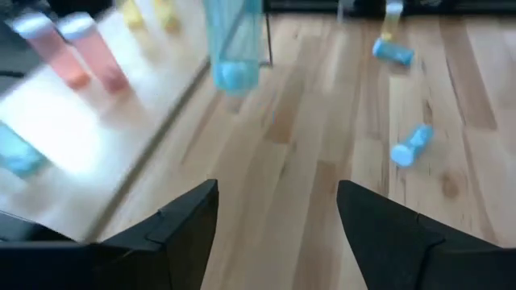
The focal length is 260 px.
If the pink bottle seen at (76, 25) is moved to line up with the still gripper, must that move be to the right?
Yes.
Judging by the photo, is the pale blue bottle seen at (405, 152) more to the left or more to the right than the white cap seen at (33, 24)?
right
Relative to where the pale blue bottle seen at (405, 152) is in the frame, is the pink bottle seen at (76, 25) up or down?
up
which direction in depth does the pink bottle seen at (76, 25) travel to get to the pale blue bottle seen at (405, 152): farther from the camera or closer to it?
farther
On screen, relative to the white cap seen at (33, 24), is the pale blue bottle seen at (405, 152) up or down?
down
